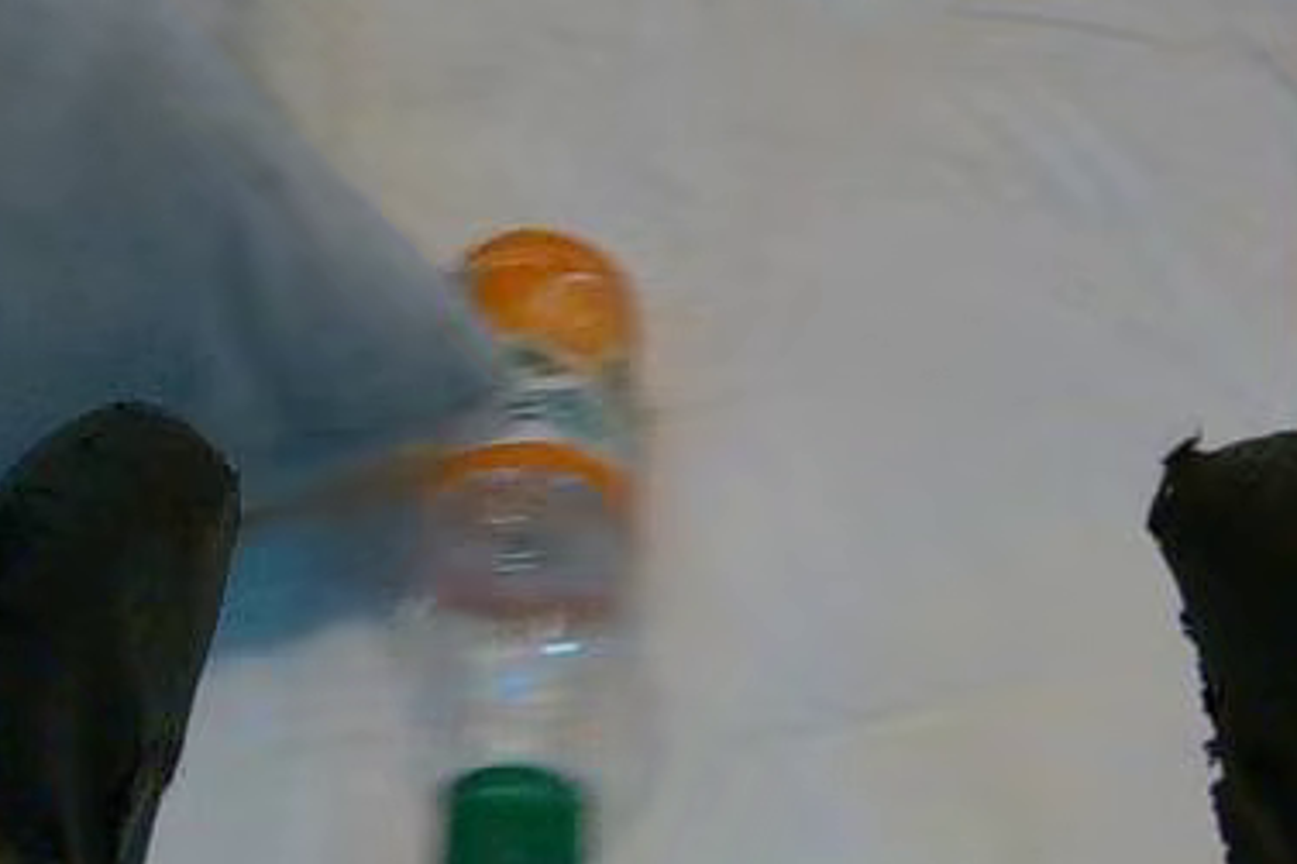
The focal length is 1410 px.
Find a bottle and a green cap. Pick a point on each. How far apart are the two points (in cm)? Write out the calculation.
Bottle: at (521, 604), depth ≈ 31.6 cm
Green cap: at (514, 820), depth ≈ 26.3 cm
Difference across the image ≈ 3.2 cm
Depth difference = 31.6 - 26.3 = 5.3 cm
Total distance = √(difference across the image² + depth difference²) = √(3.2² + 5.3²) = 6.2 cm
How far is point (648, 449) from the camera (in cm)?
40.3
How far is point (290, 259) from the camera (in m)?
0.291
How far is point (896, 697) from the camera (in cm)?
33.5
